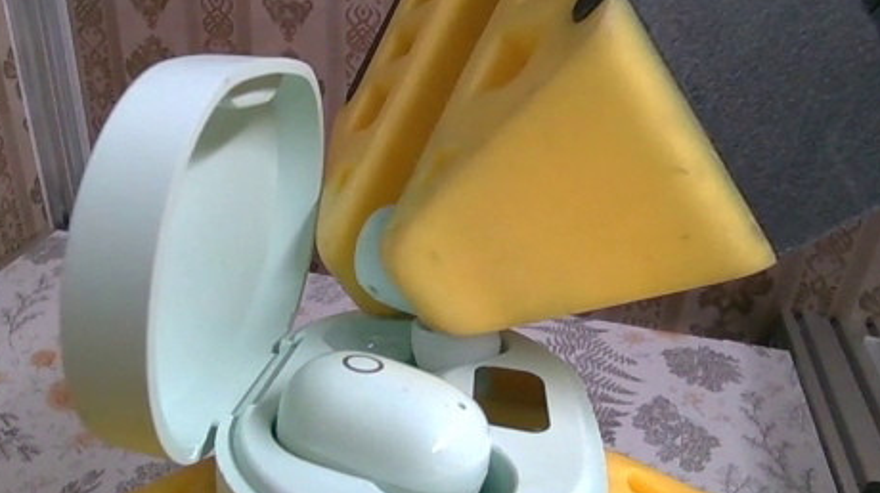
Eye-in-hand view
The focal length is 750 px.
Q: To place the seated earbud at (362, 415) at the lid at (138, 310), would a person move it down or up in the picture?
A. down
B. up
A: B.
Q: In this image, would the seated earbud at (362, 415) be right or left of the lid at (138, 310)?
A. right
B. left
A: A.
